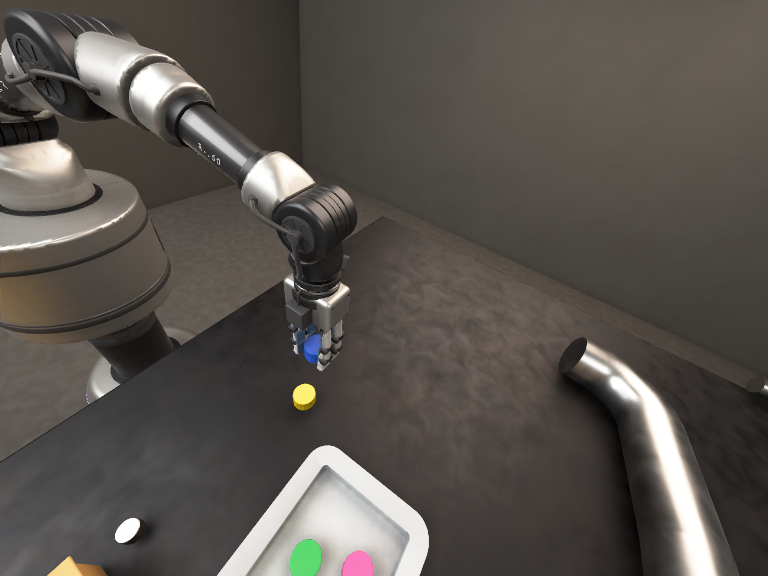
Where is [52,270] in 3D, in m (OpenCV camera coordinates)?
(-0.619, -0.033, 0.520)

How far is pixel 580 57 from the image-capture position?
5.678 ft

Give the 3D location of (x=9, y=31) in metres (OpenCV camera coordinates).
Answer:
(-0.385, -0.264, 0.286)

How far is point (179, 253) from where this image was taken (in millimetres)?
1926

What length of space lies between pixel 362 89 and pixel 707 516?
10.176 ft

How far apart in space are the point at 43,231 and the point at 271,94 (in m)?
2.759

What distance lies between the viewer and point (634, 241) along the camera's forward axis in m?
2.064

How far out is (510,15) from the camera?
1796 mm

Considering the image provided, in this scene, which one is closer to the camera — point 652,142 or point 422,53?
point 652,142

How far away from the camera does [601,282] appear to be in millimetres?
2322

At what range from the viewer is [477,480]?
21.05 inches

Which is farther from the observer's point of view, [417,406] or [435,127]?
[435,127]

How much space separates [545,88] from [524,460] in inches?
90.61

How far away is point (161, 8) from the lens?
174.8 cm

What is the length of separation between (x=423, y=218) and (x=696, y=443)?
98.30 inches

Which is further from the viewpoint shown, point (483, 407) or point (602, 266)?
point (602, 266)

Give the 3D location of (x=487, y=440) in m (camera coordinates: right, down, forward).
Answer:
(0.221, 0.325, 0.593)

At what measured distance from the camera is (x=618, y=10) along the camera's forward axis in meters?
1.563

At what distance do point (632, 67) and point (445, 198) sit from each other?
1414 millimetres

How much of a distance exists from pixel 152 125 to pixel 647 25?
8.089 ft

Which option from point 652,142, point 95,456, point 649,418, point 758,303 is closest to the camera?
point 95,456

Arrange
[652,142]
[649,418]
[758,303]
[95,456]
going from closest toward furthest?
[95,456]
[649,418]
[652,142]
[758,303]

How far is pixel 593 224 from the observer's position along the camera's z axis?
84.36 inches
